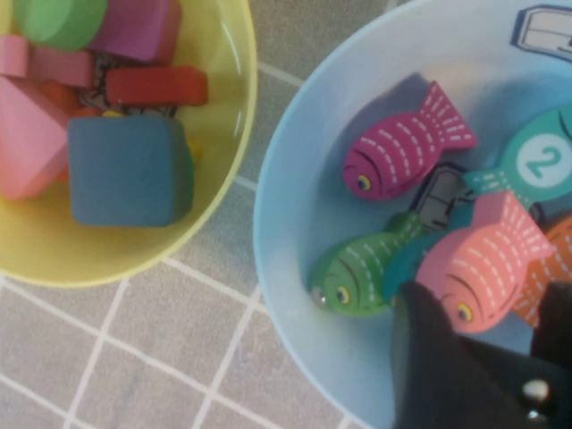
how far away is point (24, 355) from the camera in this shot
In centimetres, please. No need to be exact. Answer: 22 cm.
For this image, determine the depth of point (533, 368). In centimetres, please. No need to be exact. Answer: 11 cm.
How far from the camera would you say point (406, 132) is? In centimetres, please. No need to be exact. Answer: 17 cm.
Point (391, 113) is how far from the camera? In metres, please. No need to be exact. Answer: 0.17 m.
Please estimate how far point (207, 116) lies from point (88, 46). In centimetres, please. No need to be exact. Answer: 5 cm.
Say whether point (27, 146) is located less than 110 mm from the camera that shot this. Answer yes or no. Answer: No.
